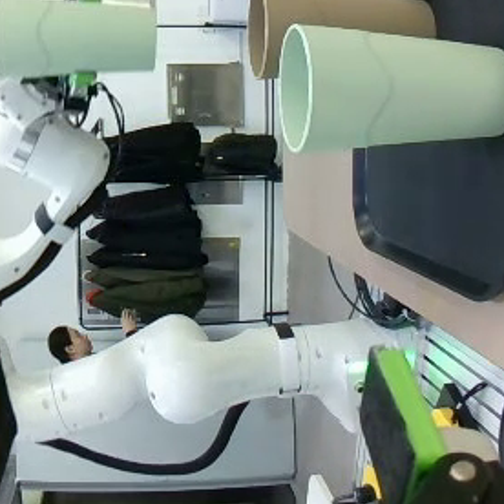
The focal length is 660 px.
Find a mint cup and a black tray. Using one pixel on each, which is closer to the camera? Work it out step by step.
Mint cup: at (358, 88), depth ≈ 39.8 cm
Black tray: at (435, 205), depth ≈ 55.5 cm
Comparison: 39.8 < 55.5
Closer: mint cup
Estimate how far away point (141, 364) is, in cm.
97.0
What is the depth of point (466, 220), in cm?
49.8
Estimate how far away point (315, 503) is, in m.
1.136
